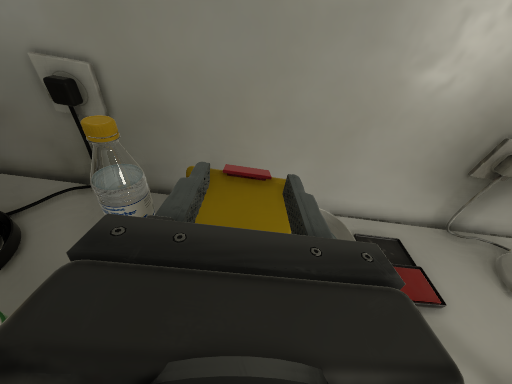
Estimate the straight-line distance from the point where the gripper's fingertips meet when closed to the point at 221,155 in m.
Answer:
0.245

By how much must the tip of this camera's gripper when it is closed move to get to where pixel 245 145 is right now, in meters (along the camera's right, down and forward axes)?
(-0.014, -0.079, 0.213)

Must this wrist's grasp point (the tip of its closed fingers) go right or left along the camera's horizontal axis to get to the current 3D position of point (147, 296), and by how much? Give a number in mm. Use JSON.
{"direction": "left", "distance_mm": 21}

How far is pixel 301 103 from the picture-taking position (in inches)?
12.79

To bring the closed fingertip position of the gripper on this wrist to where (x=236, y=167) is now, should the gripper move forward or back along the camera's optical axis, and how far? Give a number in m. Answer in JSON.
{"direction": "forward", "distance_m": 0.021}

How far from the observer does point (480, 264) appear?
438mm

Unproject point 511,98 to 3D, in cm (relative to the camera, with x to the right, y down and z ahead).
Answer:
(41.6, -15.2, 31.5)

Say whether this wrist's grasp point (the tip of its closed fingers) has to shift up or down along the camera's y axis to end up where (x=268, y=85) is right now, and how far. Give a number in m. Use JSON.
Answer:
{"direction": "up", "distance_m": 0.158}

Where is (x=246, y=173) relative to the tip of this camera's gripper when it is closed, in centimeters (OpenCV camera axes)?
(-0.2, -0.5, 0.8)

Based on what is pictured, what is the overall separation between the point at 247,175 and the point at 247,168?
0.017 m

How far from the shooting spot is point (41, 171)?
424mm

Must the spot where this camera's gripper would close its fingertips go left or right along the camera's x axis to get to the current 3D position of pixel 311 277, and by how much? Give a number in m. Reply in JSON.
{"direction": "right", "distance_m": 0.025}

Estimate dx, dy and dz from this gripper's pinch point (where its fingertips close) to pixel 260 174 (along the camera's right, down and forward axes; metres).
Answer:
(0.011, -0.005, 0.010)

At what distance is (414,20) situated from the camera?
256mm

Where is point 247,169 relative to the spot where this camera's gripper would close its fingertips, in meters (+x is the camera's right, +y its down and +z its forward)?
(-0.001, -0.010, 0.020)

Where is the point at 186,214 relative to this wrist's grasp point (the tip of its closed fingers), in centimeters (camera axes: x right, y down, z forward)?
(-2.9, 2.3, -6.3)

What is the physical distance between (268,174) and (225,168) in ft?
0.129

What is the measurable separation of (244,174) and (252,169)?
18 millimetres

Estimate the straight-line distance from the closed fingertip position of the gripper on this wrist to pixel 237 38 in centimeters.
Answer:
23.0

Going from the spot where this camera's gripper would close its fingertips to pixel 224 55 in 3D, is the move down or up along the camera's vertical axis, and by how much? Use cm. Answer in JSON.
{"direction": "up", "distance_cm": 18.9}
